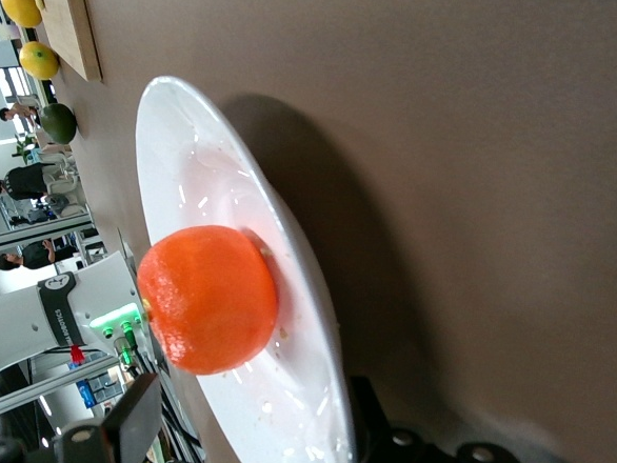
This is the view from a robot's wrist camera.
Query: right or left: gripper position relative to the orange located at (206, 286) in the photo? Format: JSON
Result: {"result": "right"}
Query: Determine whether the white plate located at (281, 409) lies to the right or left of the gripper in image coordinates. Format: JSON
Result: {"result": "right"}
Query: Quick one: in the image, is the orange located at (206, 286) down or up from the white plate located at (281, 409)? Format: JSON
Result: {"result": "up"}
